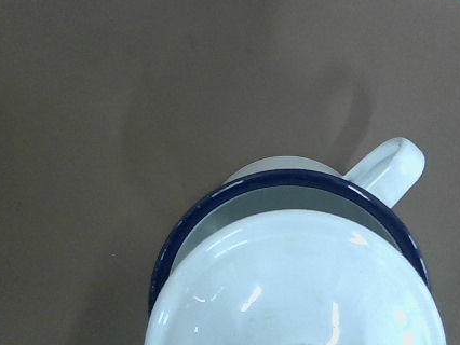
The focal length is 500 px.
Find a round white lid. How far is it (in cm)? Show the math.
Location: (284, 279)
Edges: (160, 294), (430, 294)
Apparent span = 430 − 160 = 270 px
Physical span ≈ 8.1 cm
Distance = focal length × physical span / apparent span = 500 × 8.1 / 270 = 15.0 cm
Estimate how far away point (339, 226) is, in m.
0.148
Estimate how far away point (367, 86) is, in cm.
28.3
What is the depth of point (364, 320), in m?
0.144
